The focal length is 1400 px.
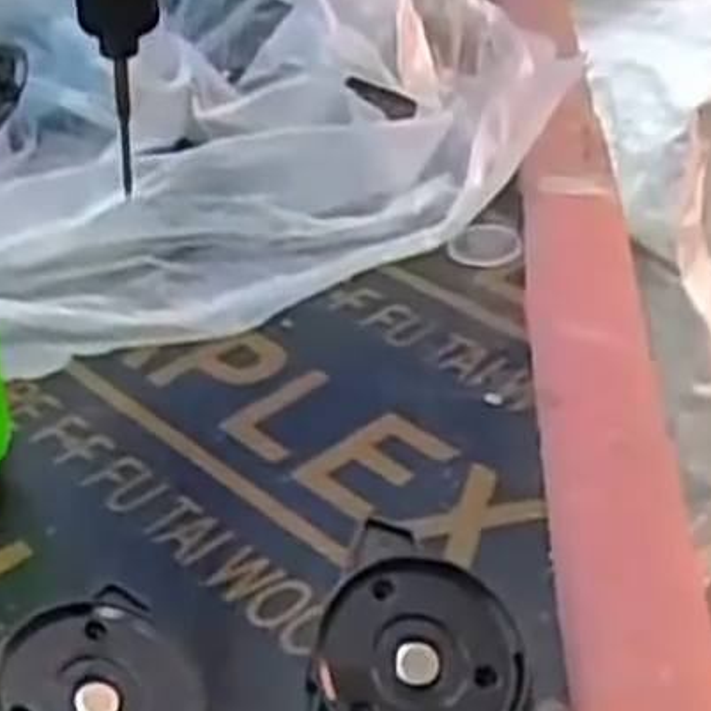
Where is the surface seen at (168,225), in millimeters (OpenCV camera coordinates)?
(-59, -41, 442)

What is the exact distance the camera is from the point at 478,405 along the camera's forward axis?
1.238 feet

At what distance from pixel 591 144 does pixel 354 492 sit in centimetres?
19.2

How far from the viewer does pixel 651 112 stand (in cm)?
79.1

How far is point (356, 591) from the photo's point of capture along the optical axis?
0.941 ft

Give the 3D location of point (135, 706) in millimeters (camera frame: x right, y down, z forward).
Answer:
(-44, 70, 279)

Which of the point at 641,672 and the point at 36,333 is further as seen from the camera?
the point at 36,333

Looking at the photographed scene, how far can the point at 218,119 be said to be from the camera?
47.9 centimetres

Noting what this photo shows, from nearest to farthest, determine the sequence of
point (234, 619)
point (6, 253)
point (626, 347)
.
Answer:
point (234, 619) < point (626, 347) < point (6, 253)

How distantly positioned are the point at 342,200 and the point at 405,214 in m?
0.021

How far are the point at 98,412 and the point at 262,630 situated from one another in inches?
3.80

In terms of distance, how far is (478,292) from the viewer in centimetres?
42.5

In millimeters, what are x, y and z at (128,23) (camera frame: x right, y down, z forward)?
(-57, -84, 351)

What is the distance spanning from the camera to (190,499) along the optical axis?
0.352 m

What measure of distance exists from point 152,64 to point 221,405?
184mm

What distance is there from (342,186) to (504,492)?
14.0cm

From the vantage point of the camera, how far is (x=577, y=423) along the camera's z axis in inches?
13.95

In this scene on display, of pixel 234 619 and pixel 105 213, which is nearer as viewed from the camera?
pixel 234 619

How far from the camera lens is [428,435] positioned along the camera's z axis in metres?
0.369

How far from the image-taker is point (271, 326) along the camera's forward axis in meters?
0.411

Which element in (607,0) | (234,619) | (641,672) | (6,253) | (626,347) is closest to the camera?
(641,672)

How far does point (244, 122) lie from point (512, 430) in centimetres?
17.2

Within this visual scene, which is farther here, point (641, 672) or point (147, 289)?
point (147, 289)
